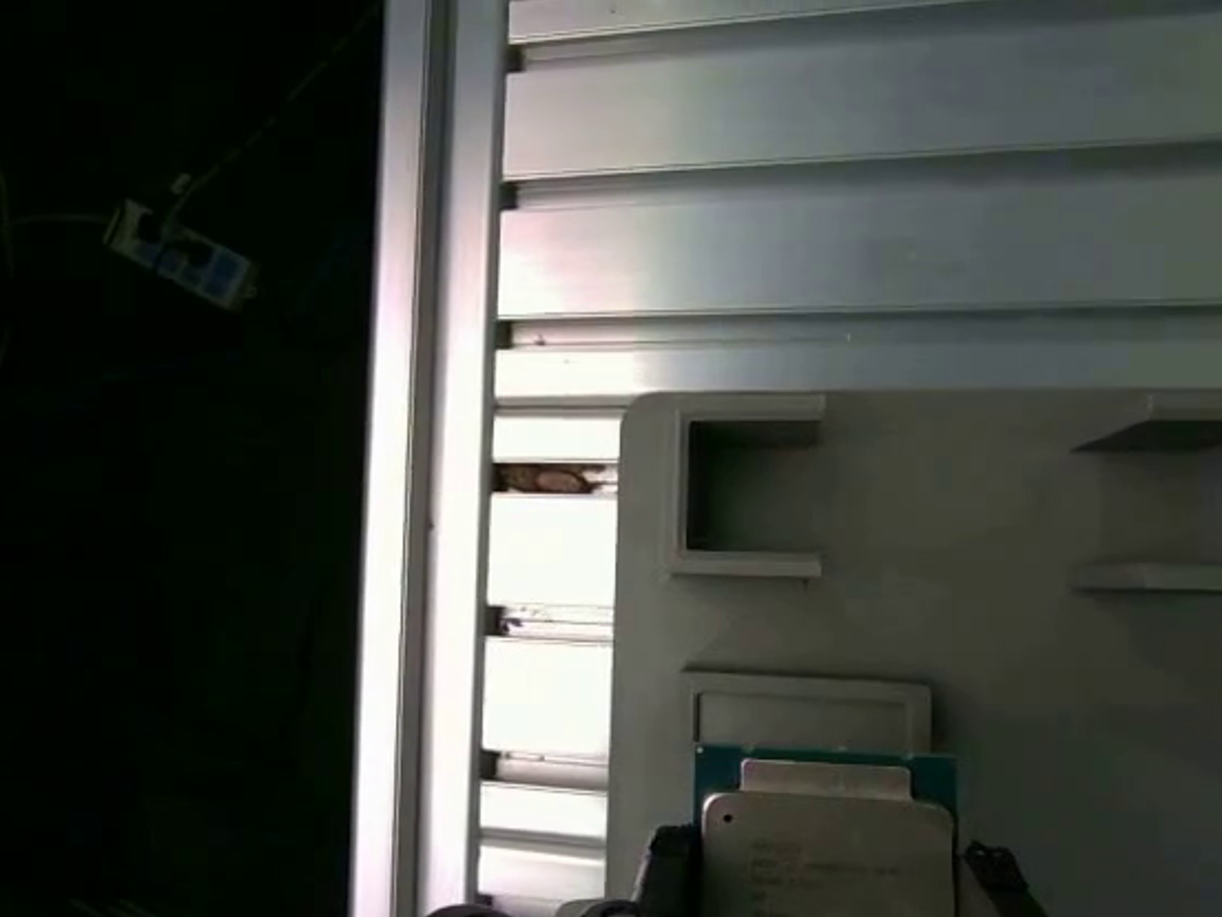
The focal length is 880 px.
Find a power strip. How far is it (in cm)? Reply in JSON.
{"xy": [180, 255], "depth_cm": 111.6}
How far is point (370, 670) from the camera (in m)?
0.242
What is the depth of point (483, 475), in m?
0.238
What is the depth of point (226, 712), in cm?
106.7
